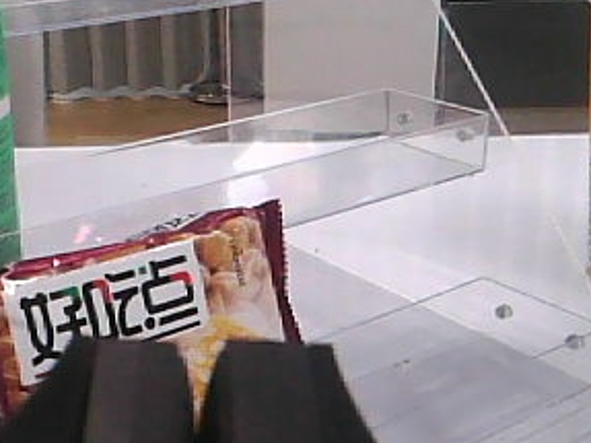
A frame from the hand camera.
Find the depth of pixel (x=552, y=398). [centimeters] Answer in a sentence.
Pixel (x=552, y=398) has a depth from the camera of 52.5 cm.

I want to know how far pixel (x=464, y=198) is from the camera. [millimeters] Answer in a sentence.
In camera coordinates, pixel (x=464, y=198) has a depth of 800 mm.

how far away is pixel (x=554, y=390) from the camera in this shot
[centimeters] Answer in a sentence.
The camera sees pixel (x=554, y=390) at a depth of 53.2 cm.

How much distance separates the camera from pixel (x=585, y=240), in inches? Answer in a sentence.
The estimated depth of pixel (x=585, y=240) from the camera is 28.2 in.

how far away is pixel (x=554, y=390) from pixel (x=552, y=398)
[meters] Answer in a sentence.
The direct distance between pixel (x=552, y=398) and pixel (x=554, y=390) works out to 0.008 m.

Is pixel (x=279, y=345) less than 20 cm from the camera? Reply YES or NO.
YES.

